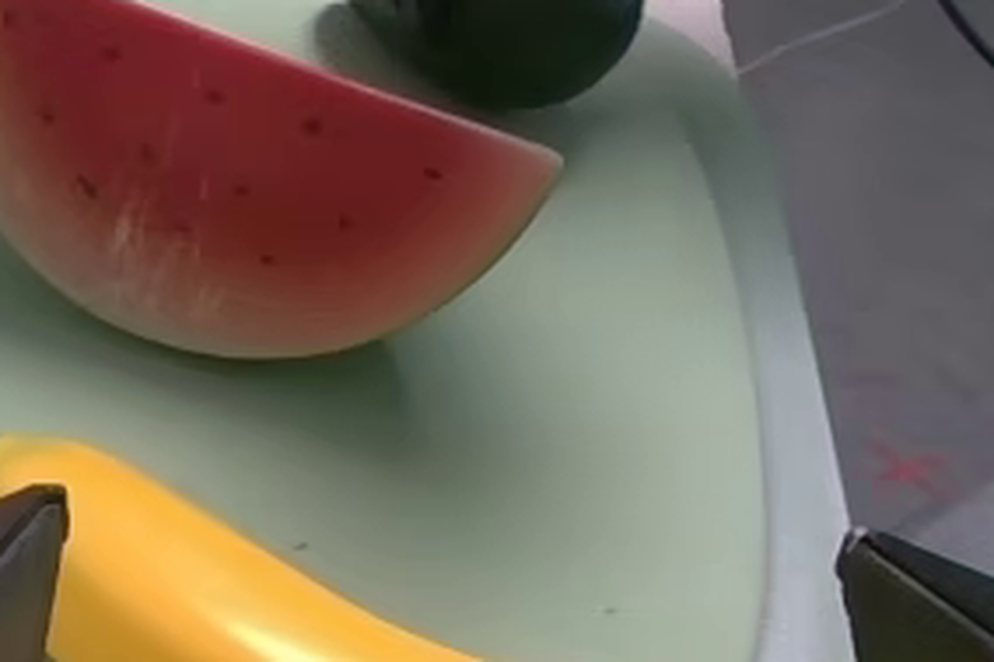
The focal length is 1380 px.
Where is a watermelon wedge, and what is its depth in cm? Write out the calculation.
Location: (236, 201)
Edges: (136, 331), (240, 44)
Span in the image = √((240 − 136)² + (331 − 44)²) = 305 px
Actual span ≈ 6.3 cm
Depth = focal length × actual span / span in the image = 1380 × 6.3 / 305 = 28.5 cm
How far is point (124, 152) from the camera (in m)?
0.274
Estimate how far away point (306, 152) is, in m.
0.262
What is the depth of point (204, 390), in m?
0.288
